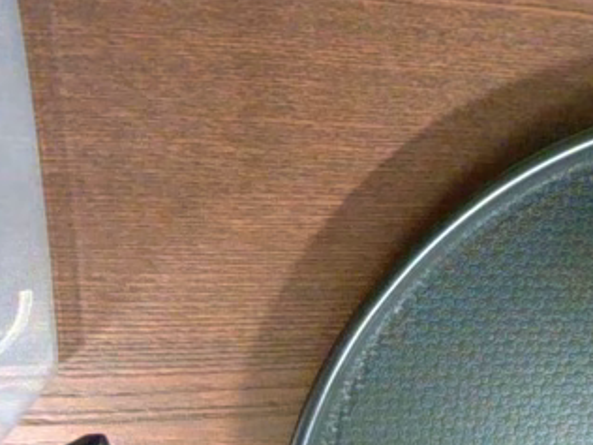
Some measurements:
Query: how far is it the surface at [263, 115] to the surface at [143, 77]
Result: Estimated: 0.043 m.
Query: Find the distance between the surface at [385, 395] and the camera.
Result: The depth is 0.247 m.
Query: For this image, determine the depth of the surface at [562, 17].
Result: Looks like 0.221 m.
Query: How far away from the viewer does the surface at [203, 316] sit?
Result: Maybe 0.247 m.
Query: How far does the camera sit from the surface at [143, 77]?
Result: I'd say 0.234 m.
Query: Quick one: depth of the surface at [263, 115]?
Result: Around 0.234 m.
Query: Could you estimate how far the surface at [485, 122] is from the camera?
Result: Depth: 0.229 m.
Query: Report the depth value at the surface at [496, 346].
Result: The surface at [496, 346] sits about 0.242 m away.
